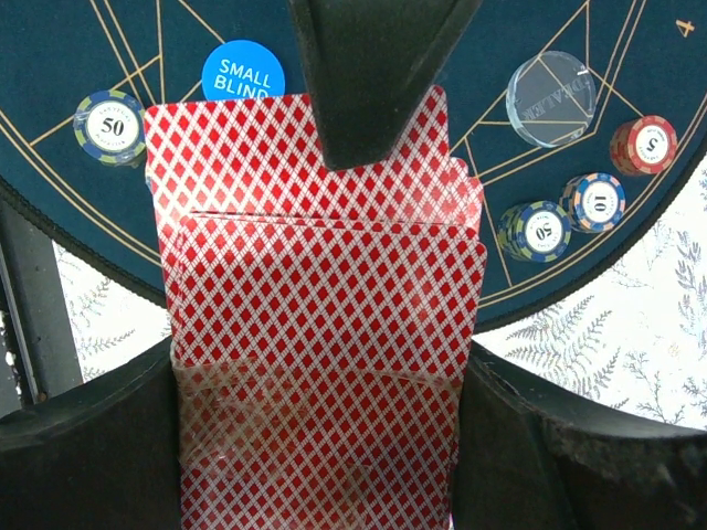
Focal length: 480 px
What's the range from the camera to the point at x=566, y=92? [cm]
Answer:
33.8 cm
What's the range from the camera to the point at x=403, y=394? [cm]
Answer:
8.7 cm
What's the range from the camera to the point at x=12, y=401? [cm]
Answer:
27.4 cm
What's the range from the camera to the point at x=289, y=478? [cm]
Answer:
10.8 cm
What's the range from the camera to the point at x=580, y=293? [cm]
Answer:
36.4 cm
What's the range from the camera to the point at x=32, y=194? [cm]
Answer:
26.3 cm
